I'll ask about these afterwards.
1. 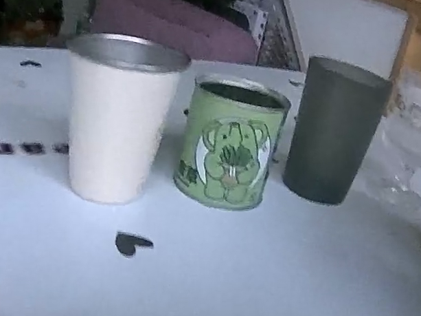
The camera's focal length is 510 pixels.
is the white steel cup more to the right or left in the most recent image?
Left
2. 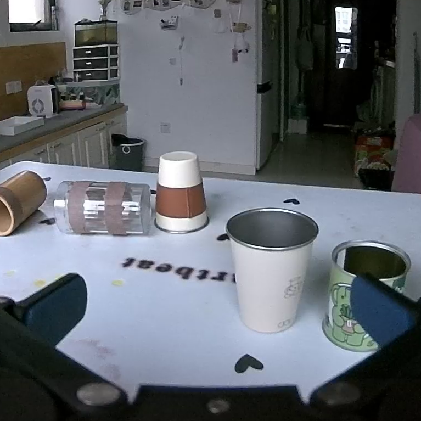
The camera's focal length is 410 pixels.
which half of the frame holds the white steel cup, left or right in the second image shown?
Right
